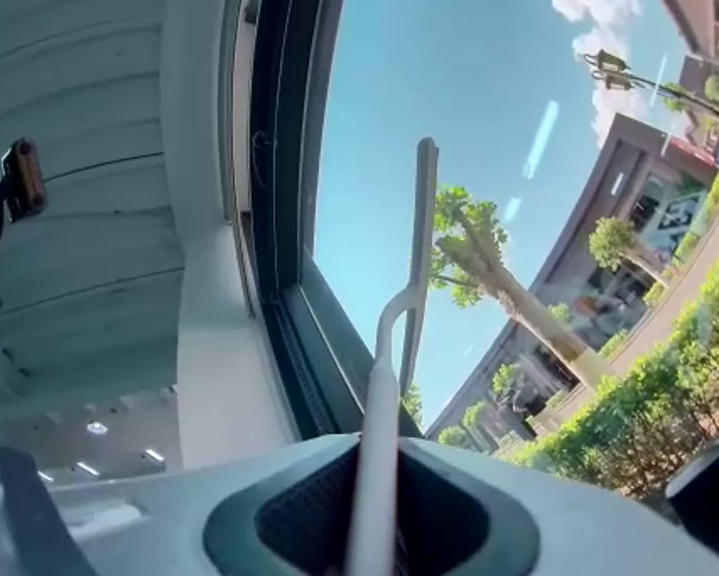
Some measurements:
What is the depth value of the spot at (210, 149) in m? about 0.987 metres
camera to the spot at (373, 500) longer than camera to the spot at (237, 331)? no
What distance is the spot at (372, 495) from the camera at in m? about 0.073 metres
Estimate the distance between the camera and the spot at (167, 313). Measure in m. about 1.582 metres
